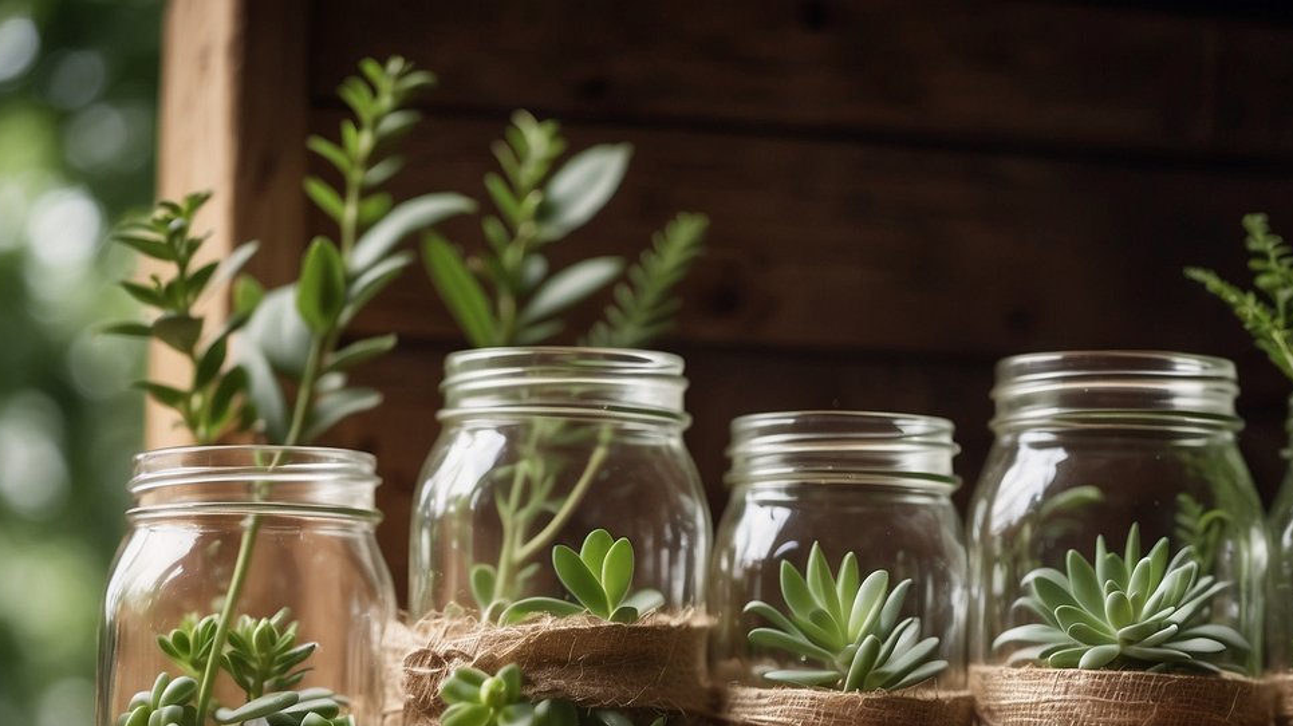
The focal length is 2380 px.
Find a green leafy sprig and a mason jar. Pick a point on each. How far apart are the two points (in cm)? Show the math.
Green leafy sprig: pixel (342, 260), depth ≈ 67.9 cm
Mason jar: pixel (634, 665), depth ≈ 62.3 cm
Gap in the image plane ≈ 14.3 cm
Depth gap = 67.9 - 62.3 = 5.6 cm
Total distance = √(gap in the image plane² + depth gap²) = √(14.3² + 5.6²) = 15.4 cm
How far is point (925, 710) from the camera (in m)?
0.635
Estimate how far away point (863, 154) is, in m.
0.773
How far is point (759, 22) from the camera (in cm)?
76.3
